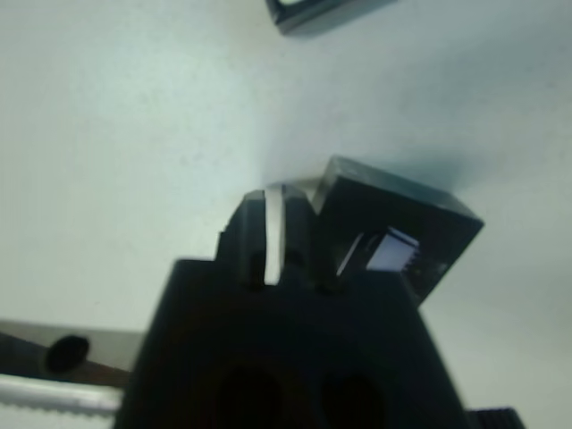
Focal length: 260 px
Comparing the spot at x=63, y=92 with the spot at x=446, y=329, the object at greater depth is the spot at x=446, y=329.
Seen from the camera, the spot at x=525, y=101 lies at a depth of 89 millimeters.
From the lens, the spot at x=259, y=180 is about 120 millimeters away.
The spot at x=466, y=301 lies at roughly 129 millimeters from the camera.
